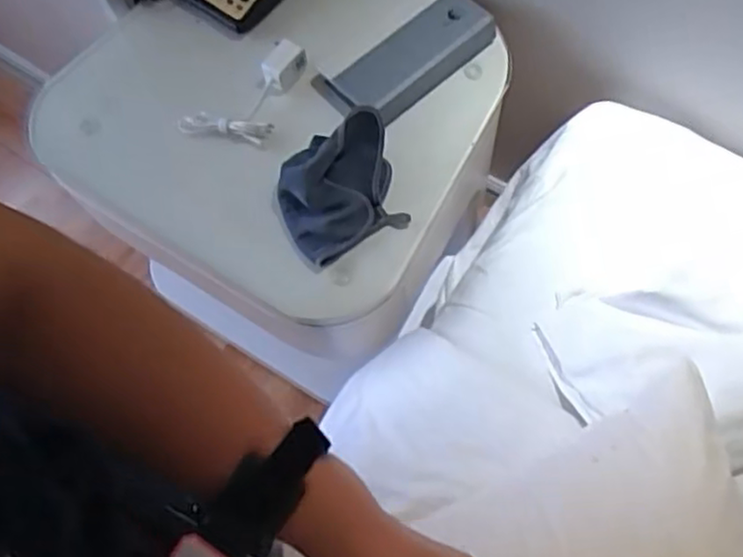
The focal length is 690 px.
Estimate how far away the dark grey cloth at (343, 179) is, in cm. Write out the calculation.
Edges: (281, 217), (390, 163)
Physical size ≈ 15.1 cm
Size in pixels = √((390 - 281)² + (217 - 163)²) = 122 px
Depth = focal length · physical size / size in pixels = 690 · 15.1 / 122 = 85.4 cm
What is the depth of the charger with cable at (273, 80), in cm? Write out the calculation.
Edges: (190, 135), (300, 46)
Physical size ≈ 18.9 cm
Size in pixels = √((300 - 190)² + (135 - 46)²) = 141 px
Depth = focal length · physical size / size in pixels = 690 · 18.9 / 141 = 92.5 cm
